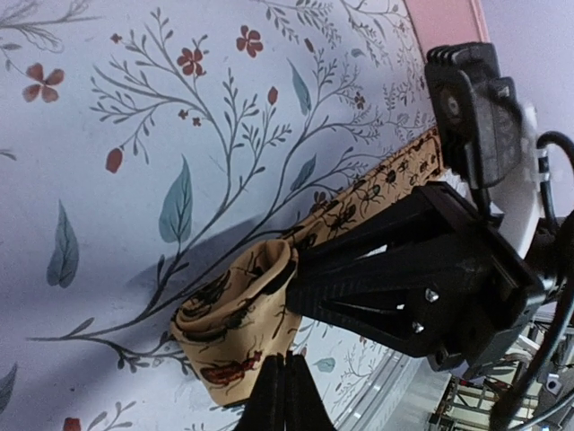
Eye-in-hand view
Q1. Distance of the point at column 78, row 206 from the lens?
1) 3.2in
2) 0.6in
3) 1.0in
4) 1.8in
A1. 1) 3.2in

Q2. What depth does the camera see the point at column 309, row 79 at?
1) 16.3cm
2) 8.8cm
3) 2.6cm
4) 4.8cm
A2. 1) 16.3cm

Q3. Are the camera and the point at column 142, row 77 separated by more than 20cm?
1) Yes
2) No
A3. 2) No

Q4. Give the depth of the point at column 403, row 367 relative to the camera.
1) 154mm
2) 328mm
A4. 2) 328mm

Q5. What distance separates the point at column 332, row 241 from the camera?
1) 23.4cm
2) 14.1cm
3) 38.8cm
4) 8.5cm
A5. 2) 14.1cm

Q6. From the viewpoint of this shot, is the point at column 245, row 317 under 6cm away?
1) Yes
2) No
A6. 2) No

